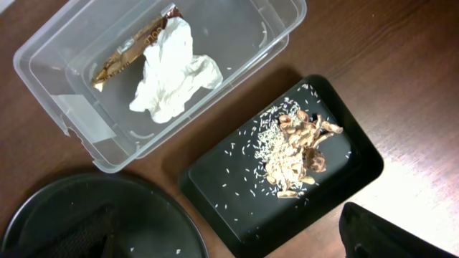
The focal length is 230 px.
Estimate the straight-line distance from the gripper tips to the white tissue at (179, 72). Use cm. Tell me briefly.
It measures 27.4 cm.
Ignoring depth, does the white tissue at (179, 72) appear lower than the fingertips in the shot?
No.
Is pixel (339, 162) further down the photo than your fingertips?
No.
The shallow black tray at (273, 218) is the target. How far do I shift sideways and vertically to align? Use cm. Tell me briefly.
You'd go 7.6 cm to the right and 22.9 cm down.
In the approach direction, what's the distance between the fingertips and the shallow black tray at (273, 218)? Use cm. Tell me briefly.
Something like 22.1 cm.
